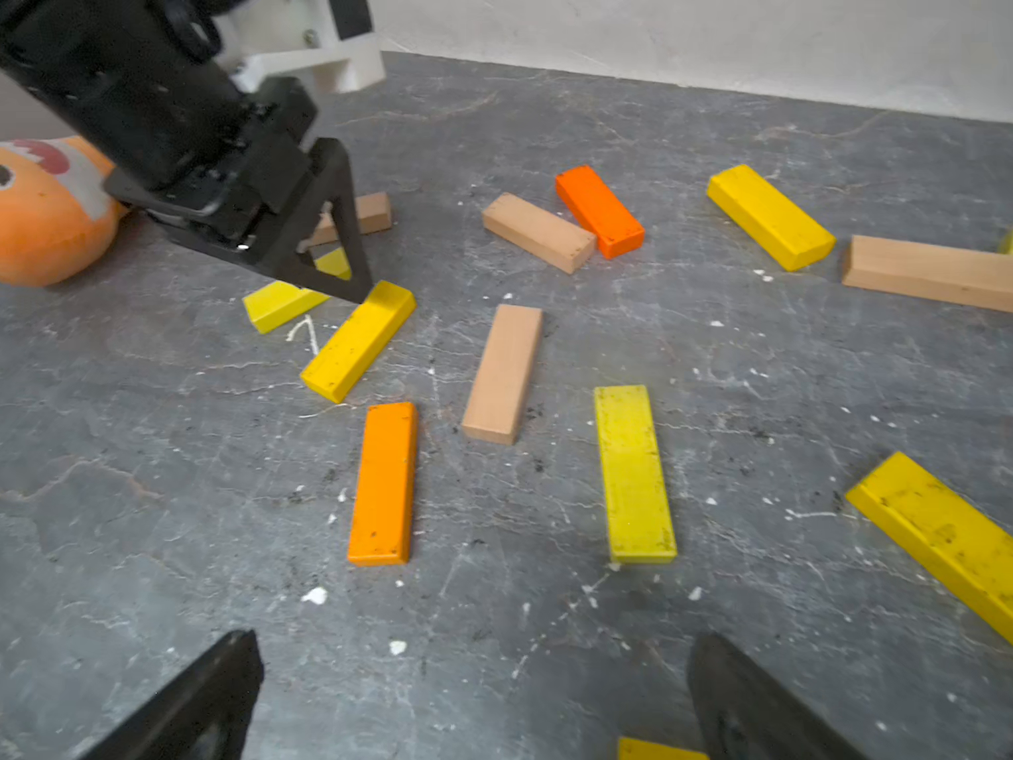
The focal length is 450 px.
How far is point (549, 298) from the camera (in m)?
0.315
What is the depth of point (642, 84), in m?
0.440
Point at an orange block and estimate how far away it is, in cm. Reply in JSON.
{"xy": [603, 217], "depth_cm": 33.0}
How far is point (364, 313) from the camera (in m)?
0.313
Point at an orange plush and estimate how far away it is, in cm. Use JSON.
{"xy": [20, 213], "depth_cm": 34.6}
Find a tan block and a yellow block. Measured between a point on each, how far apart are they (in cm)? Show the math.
Tan block: at (497, 399), depth ~ 26.2 cm
Yellow block: at (766, 213), depth ~ 30.6 cm
Difference in the image plane ~ 22.2 cm
Depth difference = 30.6 - 26.2 = 4.4 cm
Distance = sqrt(difference in the image plane**2 + depth difference**2) = sqrt(22.2**2 + 4.4**2) = 22.6 cm
